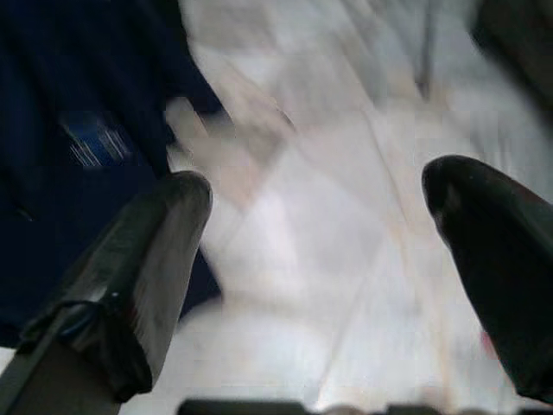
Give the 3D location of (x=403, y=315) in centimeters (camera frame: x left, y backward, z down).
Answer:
(-27.0, -74.2, 23.9)

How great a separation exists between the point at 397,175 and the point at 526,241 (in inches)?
33.86

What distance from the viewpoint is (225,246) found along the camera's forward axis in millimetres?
811

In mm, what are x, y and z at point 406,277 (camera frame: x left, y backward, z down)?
(-286, -773, 166)

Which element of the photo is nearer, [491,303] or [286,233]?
[491,303]

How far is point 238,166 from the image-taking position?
35.41 inches

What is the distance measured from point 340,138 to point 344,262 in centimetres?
33.6

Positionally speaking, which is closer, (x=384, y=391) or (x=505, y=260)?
(x=505, y=260)

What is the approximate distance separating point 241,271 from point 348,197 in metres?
0.315

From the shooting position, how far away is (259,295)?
30.04 inches

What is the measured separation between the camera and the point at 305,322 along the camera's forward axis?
735 mm

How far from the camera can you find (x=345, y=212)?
0.842 meters

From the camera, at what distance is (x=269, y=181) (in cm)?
87.9

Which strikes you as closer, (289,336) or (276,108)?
(289,336)

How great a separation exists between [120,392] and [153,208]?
3.7cm

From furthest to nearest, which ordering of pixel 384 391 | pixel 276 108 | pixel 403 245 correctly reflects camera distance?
pixel 276 108 > pixel 403 245 > pixel 384 391

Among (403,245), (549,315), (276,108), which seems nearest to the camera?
(549,315)

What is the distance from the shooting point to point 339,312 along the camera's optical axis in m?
0.743

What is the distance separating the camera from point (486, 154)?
89.7 cm

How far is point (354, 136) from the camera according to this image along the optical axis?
93.0 cm

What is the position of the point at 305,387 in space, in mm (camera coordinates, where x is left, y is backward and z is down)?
(-55, -689, 367)

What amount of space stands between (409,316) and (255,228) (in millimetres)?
390

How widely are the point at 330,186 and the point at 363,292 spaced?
10.54 inches
